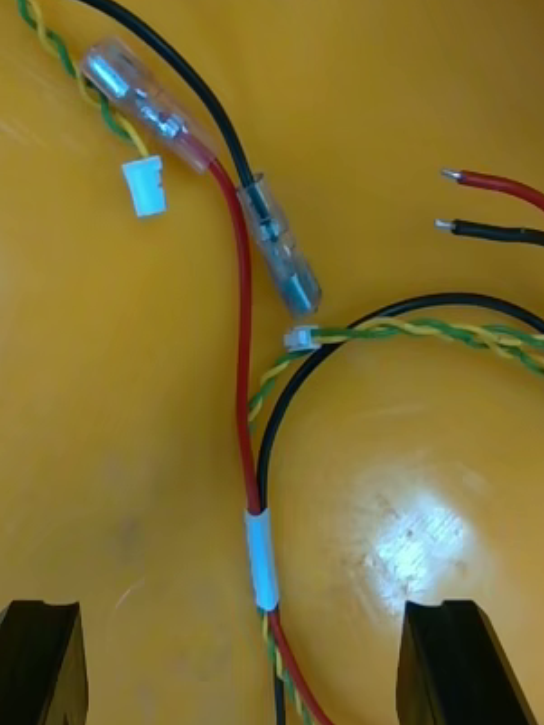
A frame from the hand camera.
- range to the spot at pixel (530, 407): 13 cm.
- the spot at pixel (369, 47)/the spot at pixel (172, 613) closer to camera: The spot at pixel (369, 47).
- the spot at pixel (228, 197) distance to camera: 11 cm.
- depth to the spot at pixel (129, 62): 10 cm.
